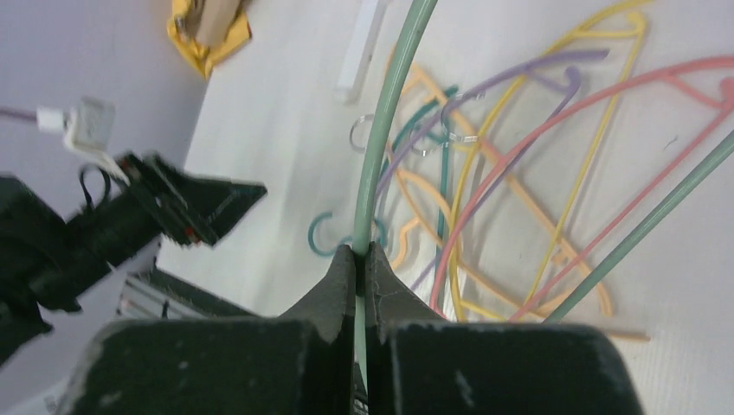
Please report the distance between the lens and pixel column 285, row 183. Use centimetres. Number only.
57.8
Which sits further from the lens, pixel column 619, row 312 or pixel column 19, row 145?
pixel column 19, row 145
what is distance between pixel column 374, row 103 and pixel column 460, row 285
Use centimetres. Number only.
27.4
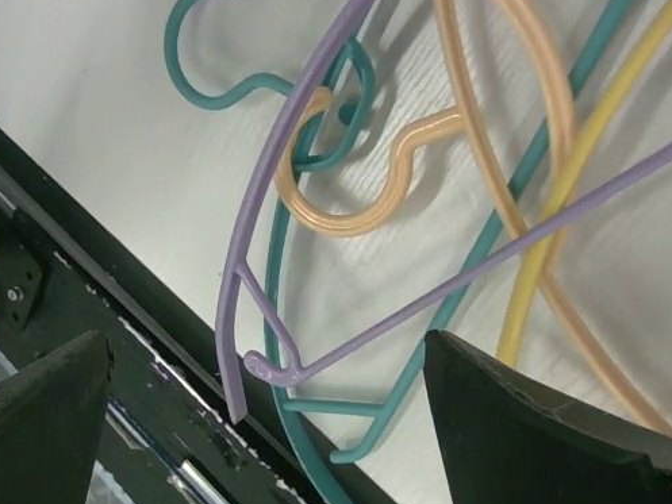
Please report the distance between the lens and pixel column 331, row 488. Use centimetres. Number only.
30.9
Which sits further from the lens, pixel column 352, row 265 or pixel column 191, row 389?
pixel column 191, row 389
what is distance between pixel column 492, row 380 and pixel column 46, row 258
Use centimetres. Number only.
35.6
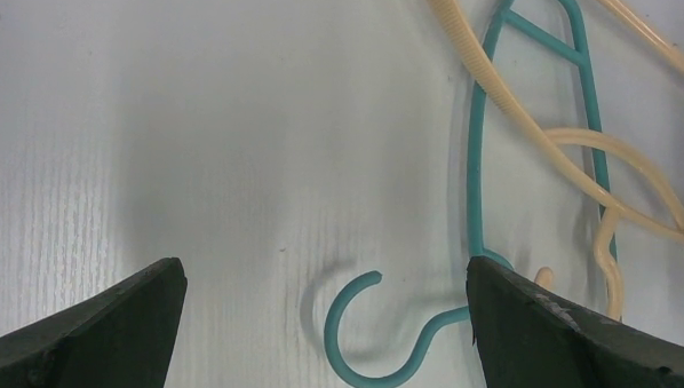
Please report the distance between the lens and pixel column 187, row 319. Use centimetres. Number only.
22.4
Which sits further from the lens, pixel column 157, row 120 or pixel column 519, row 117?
pixel column 519, row 117
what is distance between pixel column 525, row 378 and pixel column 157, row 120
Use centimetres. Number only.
18.2
